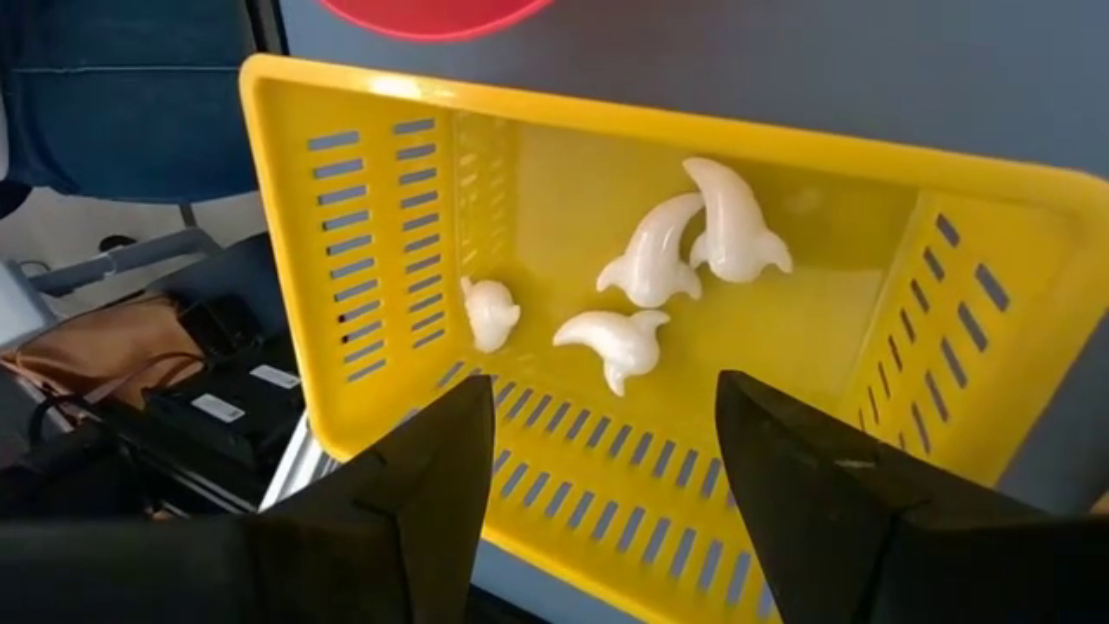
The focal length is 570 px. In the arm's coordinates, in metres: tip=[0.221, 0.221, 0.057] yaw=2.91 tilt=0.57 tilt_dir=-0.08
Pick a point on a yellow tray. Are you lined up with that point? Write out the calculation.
Yellow tray: at (441, 181)
Going straight down, the gripper lands at: (702, 306)
Error right in the picture ≈ -0.079 m
Error up in the picture ≈ 0.026 m
Picture right, in the arm's axes = (cos(yaw), sin(yaw)) = (cos(2.91), sin(2.91)) = (-0.973, 0.230)
Picture up, in the arm's axes = (-sin(yaw), cos(yaw)) = (-0.230, -0.973)
Move = error right × picture right + error up × picture up = -0.079 × (-0.973, 0.230) + 0.026 × (-0.230, -0.973) = (0.071, -0.043) m
Target = tip + move = (0.221, 0.221) + (0.071, -0.043) = (0.292, 0.178) m
Length of the move = √(0.071² + (-0.043)²) = 0.083 m
Lined up (within 0.02 m)? 0.083 ≥ 0.02, so no
